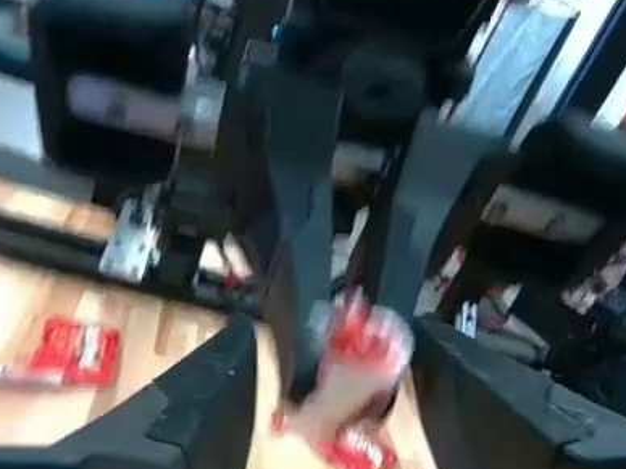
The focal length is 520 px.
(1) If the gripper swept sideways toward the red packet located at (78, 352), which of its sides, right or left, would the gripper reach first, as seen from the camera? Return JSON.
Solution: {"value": "right"}
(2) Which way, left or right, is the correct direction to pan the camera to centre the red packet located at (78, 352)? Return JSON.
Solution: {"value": "left"}
